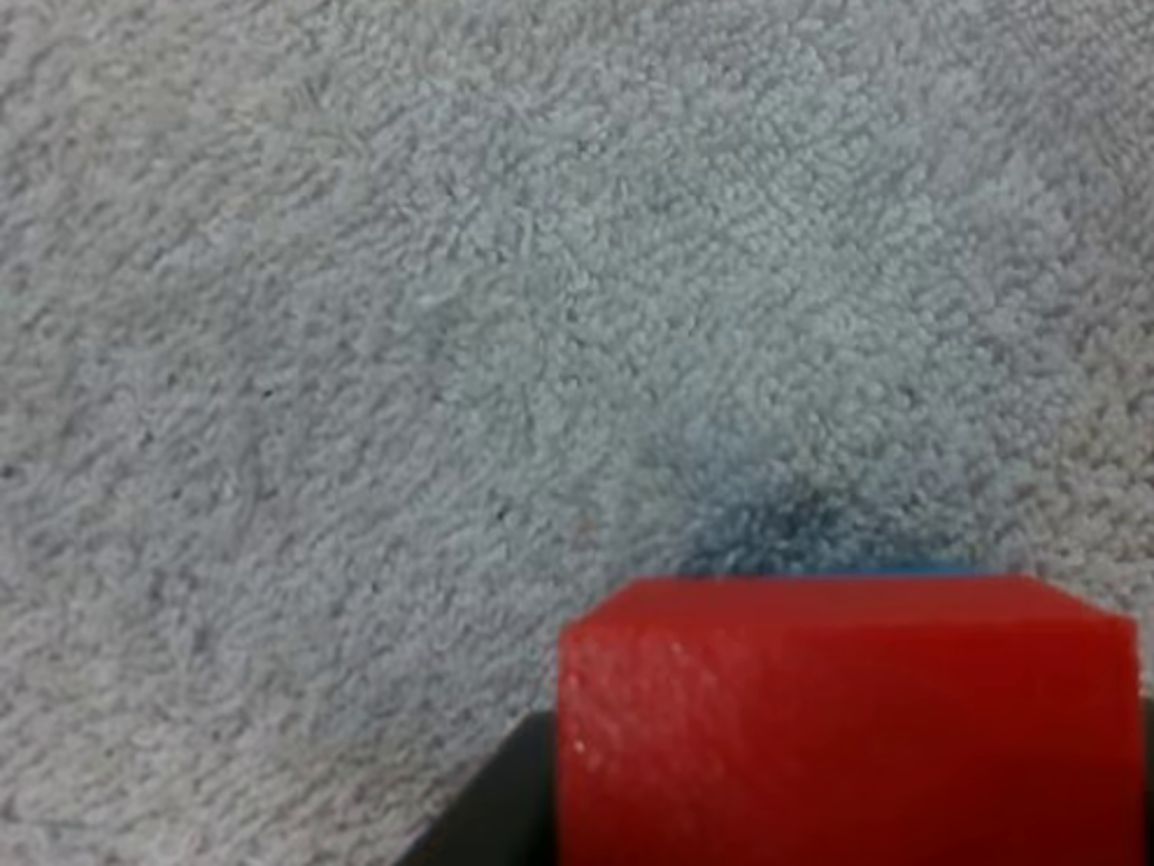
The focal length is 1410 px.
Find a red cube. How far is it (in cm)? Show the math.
Pixel: (824, 760)
Endpoints: (559, 758), (1141, 758)
Size in pixels = 1141 − 559 = 582 px
True size ≈ 3.9 cm
Depth = focal length × true size ÷ size in pixels = 1410 × 3.9 ÷ 582 = 9.4 cm
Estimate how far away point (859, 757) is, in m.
0.095
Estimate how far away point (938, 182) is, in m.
0.192
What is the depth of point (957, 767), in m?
0.096
